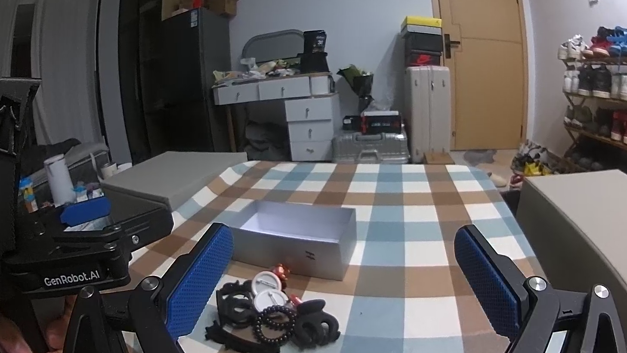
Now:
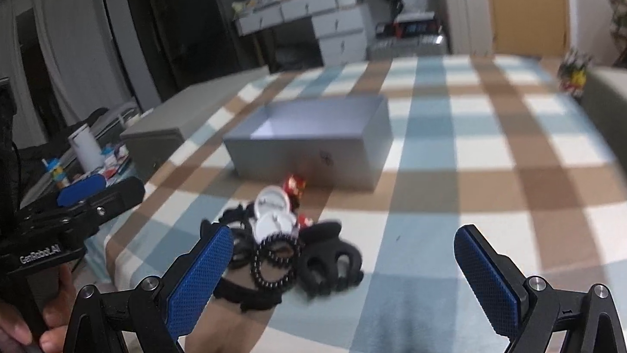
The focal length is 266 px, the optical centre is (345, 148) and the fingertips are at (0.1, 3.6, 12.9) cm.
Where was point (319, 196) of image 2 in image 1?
[301, 281]
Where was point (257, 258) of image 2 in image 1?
[259, 322]
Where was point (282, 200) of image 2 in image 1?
[275, 282]
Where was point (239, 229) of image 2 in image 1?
[243, 300]
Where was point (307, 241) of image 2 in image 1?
[301, 312]
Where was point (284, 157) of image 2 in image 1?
[272, 250]
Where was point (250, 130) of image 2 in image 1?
[241, 222]
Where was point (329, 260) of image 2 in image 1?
[317, 325]
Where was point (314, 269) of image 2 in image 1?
[306, 330]
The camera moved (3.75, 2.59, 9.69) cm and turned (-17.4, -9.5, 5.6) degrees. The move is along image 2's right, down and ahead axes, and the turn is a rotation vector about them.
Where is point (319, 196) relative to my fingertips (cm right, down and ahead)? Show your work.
Same point in image 1: (301, 281)
Lens distortion: too large to triangulate
Depth ~ 27.1 cm
Right of the camera = (x - centre x) * depth / focal length = (319 - 345) * 27.1 / 266 = -2.6 cm
Down from the camera = (y - centre y) * depth / focal length = (196 - 148) * 27.1 / 266 = 4.9 cm
From the fingertips = (right, down, depth) - fingertips = (-2.6, 4.9, 27.1) - (0.1, 3.6, 12.9) = (-2.7, 1.3, 14.2) cm
Would closing now pinch that exact spot? no
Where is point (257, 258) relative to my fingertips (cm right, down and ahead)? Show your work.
Same point in image 1: (259, 322)
Lens distortion: too large to triangulate
Depth ~ 20.0 cm
Right of the camera ~ -7.3 cm
Down from the camera ~ 9.2 cm
From the fingertips = (right, down, depth) - fingertips = (-7.3, 9.2, 20.0) - (0.1, 3.6, 12.9) = (-7.4, 5.6, 7.1) cm
Would closing now pinch that exact spot? no
